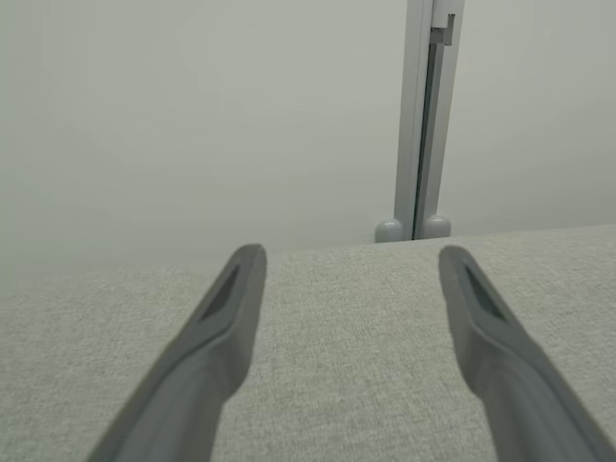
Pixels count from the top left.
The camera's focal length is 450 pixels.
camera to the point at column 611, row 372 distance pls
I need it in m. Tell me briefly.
0.185 m, roughly.
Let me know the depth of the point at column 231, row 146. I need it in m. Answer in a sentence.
The camera is 0.549 m from the point at column 231, row 146.
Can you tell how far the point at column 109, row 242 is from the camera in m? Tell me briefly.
0.595 m.
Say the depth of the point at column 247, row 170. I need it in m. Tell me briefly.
Close to 0.564 m.
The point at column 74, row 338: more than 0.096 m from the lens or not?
Yes.
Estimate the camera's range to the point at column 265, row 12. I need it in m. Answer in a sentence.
The depth is 0.484 m.
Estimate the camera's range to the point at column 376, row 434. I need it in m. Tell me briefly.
0.168 m from the camera.
